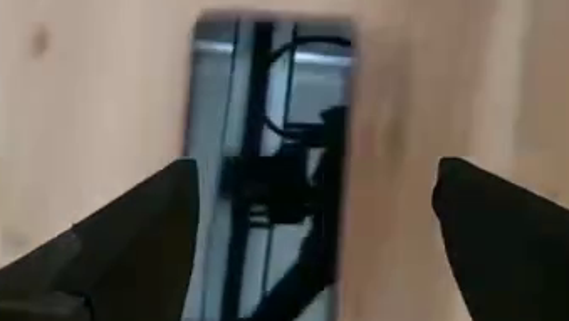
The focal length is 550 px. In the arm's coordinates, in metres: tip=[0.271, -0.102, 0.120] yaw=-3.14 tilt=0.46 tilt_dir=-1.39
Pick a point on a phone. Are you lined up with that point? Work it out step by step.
Phone: at (267, 184)
Going straight down, the gripper lands at: (325, 162)
Offset right in the image ≈ -0.025 m
Offset up in the image ≈ -0.009 m
Image right, in the arm's axes = (cos(yaw), sin(yaw)) = (cos(-3.14), sin(-3.14)) = (-1.000, -0.002)
Image up, in the arm's axes = (-sin(yaw), cos(yaw)) = (0.002, -1.000)
Move = offset right * image right + offset up * image up = -0.025 * (-1.000, -0.002) + (-0.009) * (0.002, -1.000) = (0.025, 0.009) m
Goal = tip + move = (0.271, -0.102) + (0.025, 0.009) = (0.296, -0.093) m
Distance to move = sqrt(0.025^2 + 0.009^2) = 0.027 m
Lined up (within 0.02 m)? 0.027 >= 0.02, so no
